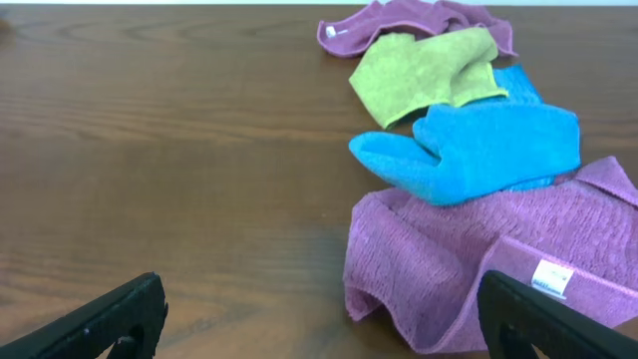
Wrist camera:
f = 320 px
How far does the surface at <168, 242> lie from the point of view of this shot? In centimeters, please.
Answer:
28.4 cm
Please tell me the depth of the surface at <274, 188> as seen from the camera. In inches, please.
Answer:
12.6 in
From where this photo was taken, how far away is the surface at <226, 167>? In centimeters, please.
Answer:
33.9 cm
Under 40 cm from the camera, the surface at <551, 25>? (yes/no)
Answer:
no
